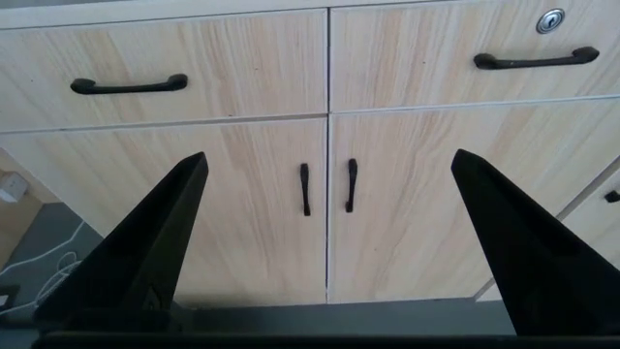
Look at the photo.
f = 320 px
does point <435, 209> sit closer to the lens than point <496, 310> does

Yes

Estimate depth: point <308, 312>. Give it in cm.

Roughly 110.1 cm

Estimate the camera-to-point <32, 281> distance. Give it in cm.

Roughly 129.0 cm

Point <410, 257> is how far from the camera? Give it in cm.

Roughly 79.5 cm

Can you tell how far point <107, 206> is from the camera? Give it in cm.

Roughly 61.7 cm

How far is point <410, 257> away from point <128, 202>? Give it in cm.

Roughly 64.6 cm

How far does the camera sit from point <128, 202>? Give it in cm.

Roughly 60.6 cm

